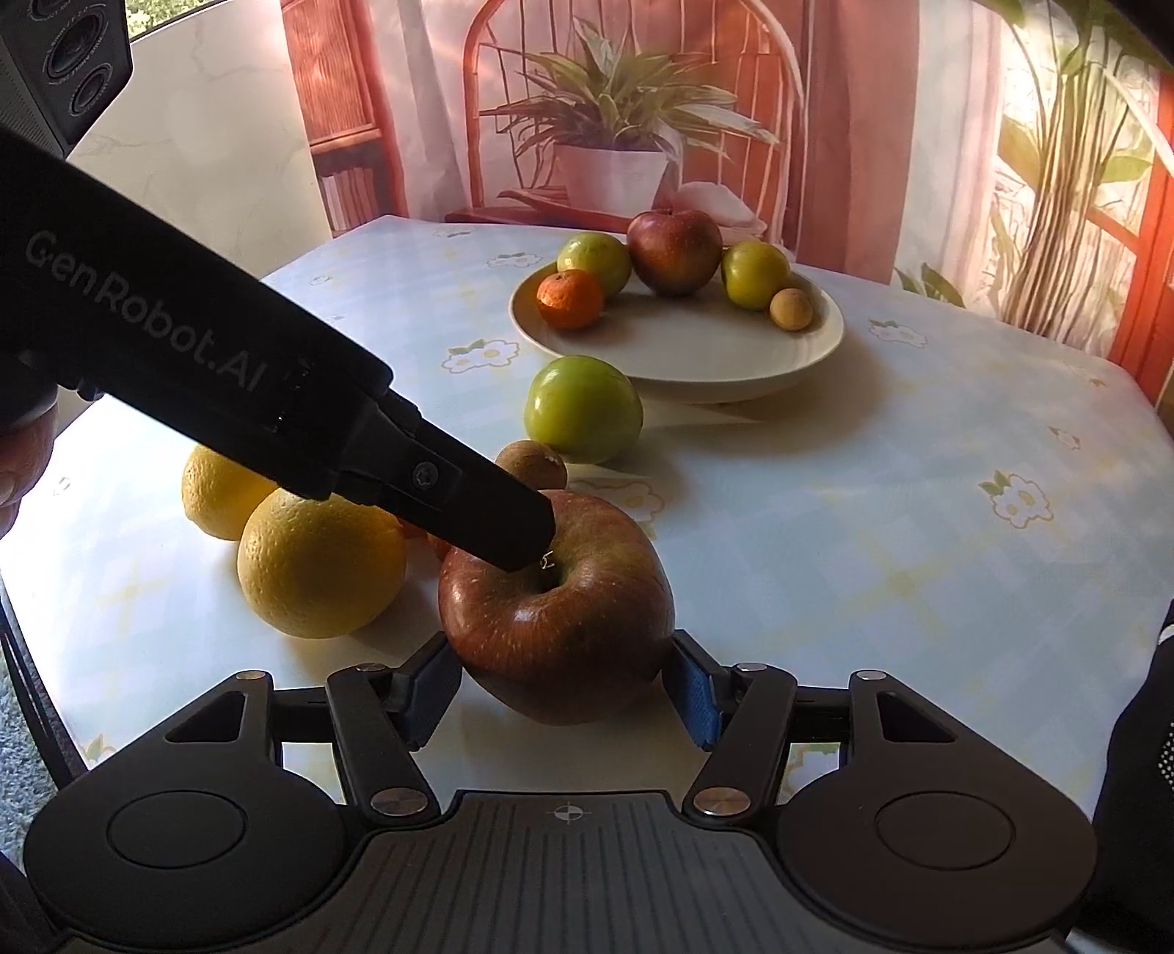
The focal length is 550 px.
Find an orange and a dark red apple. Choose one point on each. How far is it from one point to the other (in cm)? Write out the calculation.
Orange: at (569, 296), depth: about 29.8 cm
Dark red apple: at (674, 253), depth: about 30.7 cm
Gap across the image: about 7.4 cm
Depth gap = 30.7 - 29.8 = 0.9 cm
Distance = sqrt(gap across the image^2 + depth gap^2) = sqrt(7.4^2 + 0.9^2) = 7.5 cm
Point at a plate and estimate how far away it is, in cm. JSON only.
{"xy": [695, 349], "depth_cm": 29.4}
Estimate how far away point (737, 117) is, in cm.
43.0
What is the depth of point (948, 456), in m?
0.23
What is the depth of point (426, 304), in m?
0.38
